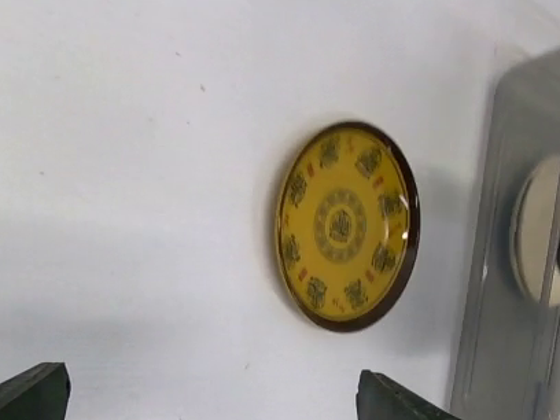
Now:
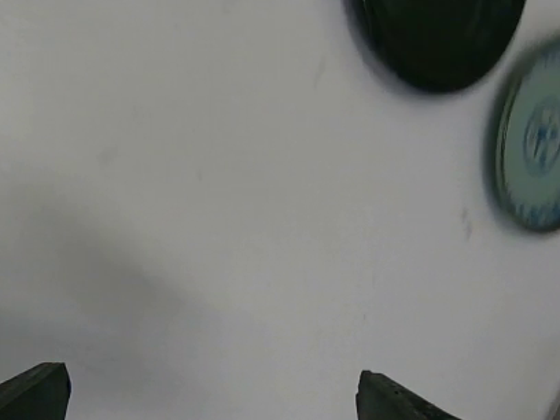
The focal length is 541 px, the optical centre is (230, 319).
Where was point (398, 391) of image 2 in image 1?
on the gripper
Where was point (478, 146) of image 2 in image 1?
out of view
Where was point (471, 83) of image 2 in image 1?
out of view
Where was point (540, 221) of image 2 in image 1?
out of view
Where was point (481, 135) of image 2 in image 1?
out of view
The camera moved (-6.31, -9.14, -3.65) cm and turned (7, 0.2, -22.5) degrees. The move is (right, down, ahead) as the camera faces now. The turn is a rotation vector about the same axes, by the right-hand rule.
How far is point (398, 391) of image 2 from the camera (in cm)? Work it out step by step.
Same point in image 1: it moves with the camera, so can't triangulate
Depth ~ 12.2 cm
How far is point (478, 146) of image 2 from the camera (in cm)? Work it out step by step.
Same point in image 1: out of view, so can't triangulate
Depth ~ 38.6 cm
